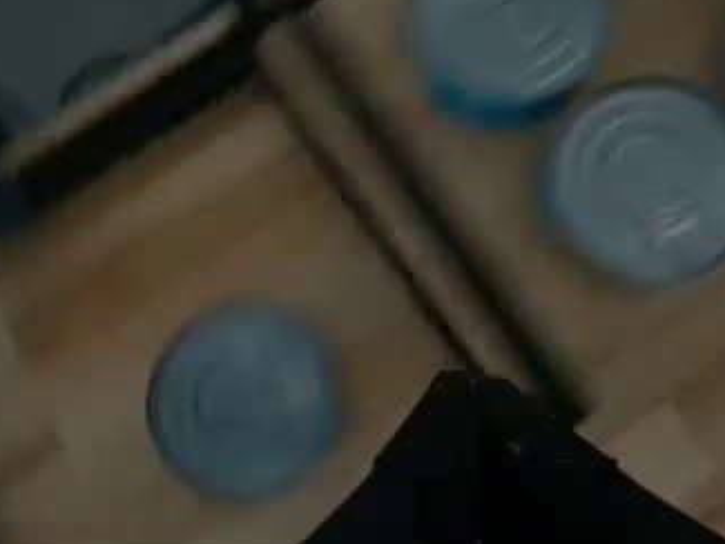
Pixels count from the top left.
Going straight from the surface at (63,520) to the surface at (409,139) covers 242 mm.
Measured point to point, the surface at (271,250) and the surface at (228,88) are 84 mm apart.
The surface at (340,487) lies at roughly 342 mm from the camera.
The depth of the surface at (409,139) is 320 mm.
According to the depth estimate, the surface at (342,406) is 347 mm from the camera.
